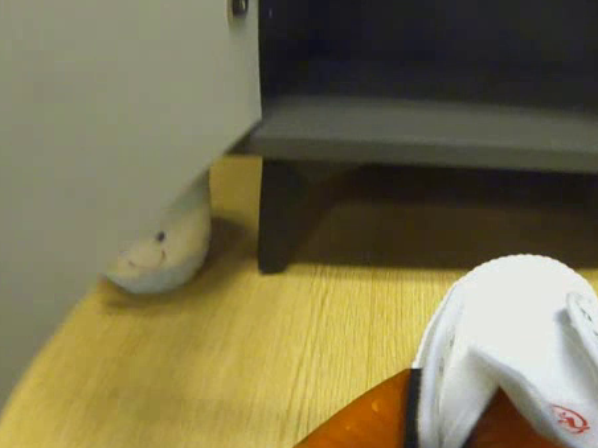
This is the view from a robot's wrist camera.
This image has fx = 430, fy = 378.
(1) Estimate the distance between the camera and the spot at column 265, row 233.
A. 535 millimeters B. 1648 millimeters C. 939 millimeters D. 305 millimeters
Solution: D. 305 millimeters
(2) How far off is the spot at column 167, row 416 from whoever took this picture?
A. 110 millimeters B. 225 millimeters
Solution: B. 225 millimeters
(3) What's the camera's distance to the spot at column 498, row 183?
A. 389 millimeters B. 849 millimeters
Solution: A. 389 millimeters
